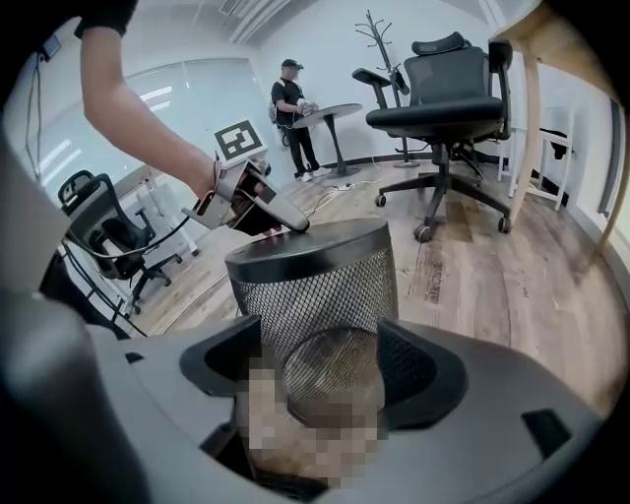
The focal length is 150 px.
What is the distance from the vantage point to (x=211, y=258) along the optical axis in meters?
0.943

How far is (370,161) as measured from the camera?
1.873m

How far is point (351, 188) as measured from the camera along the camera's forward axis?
116.5 centimetres

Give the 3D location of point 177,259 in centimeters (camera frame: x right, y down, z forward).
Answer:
(-132.6, 10.9, 112.8)

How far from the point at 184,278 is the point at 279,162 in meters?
2.111

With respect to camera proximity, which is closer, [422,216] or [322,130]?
[422,216]

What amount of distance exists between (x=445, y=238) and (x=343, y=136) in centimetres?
208.8

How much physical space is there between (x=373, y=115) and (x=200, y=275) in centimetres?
122.3

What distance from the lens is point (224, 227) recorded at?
145.0 cm

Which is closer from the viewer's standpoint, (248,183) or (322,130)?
(248,183)

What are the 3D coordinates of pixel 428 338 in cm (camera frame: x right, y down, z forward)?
(4.8, 3.8, 4.9)

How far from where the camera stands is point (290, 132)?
5.759 feet

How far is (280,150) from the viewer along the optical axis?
2.141 metres

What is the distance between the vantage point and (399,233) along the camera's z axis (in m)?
0.573

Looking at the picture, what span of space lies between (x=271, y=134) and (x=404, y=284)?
2.638m

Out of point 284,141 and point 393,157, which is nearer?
point 393,157

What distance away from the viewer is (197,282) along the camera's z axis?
74.7 cm

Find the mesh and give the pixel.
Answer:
(315,276)
